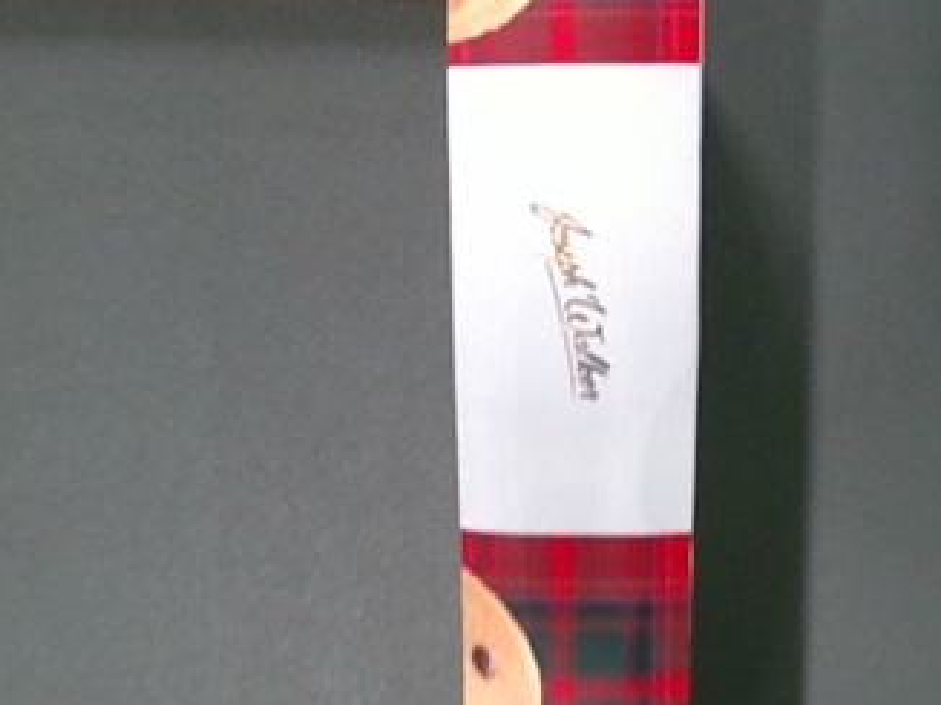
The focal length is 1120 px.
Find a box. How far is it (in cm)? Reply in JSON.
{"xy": [574, 479], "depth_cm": 17.6}
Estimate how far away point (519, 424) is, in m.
0.175
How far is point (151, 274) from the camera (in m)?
0.258
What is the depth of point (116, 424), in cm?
26.3
